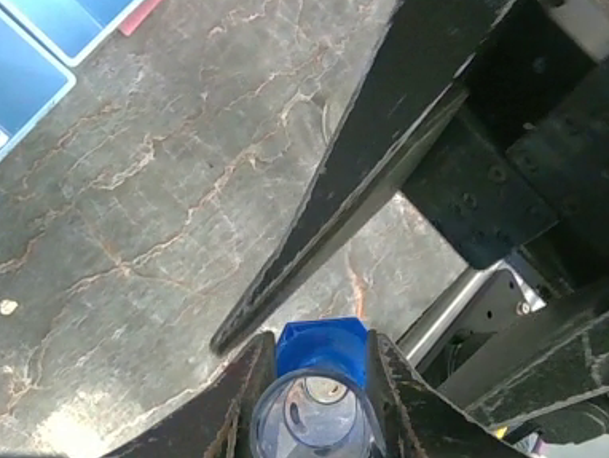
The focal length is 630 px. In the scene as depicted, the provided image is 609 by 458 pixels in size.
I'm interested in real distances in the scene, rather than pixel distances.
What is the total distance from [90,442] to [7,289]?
0.079 meters

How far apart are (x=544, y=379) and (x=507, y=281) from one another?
0.368m

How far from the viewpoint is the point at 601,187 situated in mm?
136

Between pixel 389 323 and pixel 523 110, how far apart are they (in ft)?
0.936

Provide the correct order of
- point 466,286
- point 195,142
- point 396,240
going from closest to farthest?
1. point 195,142
2. point 396,240
3. point 466,286

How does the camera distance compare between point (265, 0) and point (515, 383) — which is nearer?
point (515, 383)

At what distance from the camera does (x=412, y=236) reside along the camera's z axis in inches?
17.54

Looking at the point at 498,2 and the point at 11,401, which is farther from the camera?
the point at 11,401

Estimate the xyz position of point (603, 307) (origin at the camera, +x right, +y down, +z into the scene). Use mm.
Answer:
(63, 17, 129)

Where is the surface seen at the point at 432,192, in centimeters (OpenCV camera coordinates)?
(3.8, -1.1, 18.6)

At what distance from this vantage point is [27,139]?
0.296 m

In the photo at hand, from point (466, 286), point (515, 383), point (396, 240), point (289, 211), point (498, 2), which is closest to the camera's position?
point (498, 2)

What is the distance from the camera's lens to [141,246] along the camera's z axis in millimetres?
320

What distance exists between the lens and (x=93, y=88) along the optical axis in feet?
1.056

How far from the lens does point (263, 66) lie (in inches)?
15.46

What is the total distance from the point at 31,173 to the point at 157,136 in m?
0.069

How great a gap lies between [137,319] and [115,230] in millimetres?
46

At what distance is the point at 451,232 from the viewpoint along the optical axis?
0.191 meters

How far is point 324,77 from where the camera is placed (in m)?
0.423

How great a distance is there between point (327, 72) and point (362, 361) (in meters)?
0.322

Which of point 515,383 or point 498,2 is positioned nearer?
point 498,2

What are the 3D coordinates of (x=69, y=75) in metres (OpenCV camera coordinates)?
(-0.087, -0.057, 0.239)

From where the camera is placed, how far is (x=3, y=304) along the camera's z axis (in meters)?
0.276
